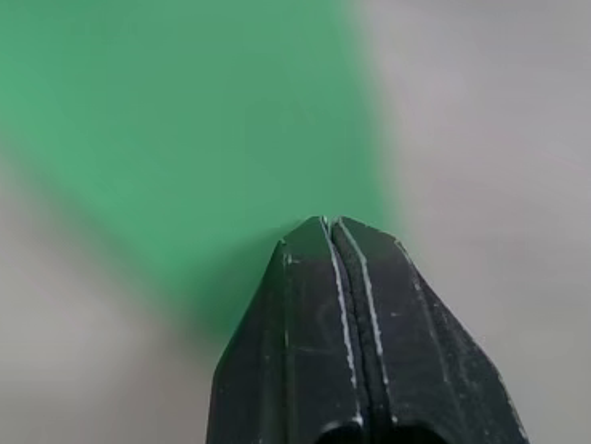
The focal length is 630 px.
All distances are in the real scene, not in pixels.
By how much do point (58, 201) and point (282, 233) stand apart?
33mm

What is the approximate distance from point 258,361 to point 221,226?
0.03 meters

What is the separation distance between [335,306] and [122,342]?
3.0cm

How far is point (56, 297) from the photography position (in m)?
0.08

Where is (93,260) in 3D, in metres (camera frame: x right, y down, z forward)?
(-0.027, 0.005, 0.085)

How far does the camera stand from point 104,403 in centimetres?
7.5

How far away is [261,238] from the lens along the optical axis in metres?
0.10

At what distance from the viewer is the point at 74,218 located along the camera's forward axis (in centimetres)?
8.6

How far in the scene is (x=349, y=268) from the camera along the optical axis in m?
0.08

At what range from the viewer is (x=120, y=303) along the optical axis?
0.08m

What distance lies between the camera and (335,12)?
4.74 inches

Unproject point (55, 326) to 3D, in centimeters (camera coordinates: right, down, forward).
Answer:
(-3.1, 1.3, 8.0)

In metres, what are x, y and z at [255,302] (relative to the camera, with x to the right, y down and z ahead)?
(-0.005, 0.009, 0.074)

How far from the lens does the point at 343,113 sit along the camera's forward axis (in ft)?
0.36

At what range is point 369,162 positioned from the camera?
10.8 cm
